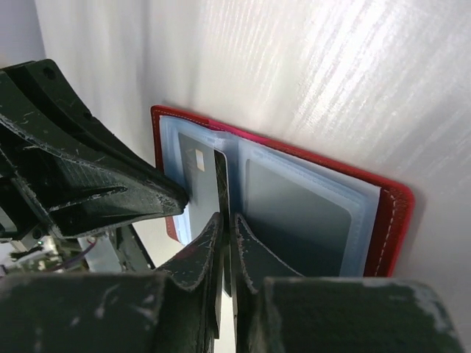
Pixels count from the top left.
Input: Is the card holder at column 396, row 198 left or right of the robot hand? Answer in JSON.
Output: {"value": "right"}
